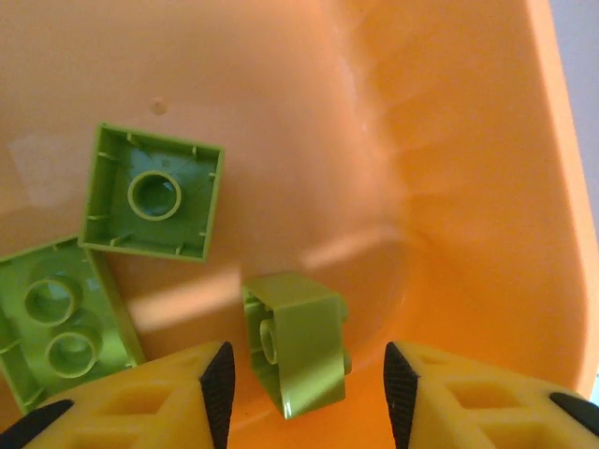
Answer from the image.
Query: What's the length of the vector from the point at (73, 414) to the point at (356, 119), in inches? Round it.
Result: 4 in.
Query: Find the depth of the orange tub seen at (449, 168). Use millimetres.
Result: 108 mm.
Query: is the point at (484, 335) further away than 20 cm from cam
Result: No.
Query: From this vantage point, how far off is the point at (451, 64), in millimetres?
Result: 96 mm.
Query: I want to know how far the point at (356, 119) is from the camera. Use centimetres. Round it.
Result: 13 cm.
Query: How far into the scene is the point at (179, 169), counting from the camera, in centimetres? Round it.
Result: 10 cm.
